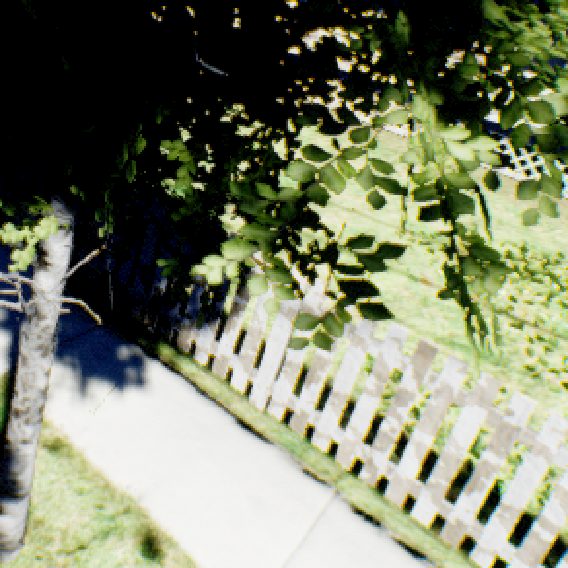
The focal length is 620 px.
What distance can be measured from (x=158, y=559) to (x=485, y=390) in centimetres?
221

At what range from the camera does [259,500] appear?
453 cm

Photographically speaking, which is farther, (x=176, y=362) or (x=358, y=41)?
(x=176, y=362)

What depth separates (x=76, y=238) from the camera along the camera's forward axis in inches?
111

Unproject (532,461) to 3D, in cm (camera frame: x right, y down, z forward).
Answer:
(139, 98, 443)

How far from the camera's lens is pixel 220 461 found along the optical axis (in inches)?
184

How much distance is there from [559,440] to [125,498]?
102 inches

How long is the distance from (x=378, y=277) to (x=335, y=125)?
6.52 m

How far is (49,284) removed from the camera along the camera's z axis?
2709 mm

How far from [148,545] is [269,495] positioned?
953 millimetres

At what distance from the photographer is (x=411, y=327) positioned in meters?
7.32

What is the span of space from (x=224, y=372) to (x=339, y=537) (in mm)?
1467

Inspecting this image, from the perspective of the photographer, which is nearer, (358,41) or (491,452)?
(358,41)

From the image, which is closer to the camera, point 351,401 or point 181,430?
point 181,430

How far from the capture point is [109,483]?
416cm

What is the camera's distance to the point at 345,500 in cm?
481

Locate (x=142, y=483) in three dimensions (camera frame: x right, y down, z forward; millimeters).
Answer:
(-958, 1248, 4268)

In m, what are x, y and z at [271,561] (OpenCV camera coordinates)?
(-0.15, 1.59, 4.20)

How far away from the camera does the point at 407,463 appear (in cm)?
485

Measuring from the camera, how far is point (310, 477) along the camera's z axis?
487 centimetres

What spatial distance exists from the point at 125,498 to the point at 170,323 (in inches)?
68.2

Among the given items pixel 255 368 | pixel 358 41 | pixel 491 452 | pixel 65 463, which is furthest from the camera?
pixel 255 368

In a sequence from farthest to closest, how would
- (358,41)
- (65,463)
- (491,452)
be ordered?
(491,452)
(65,463)
(358,41)
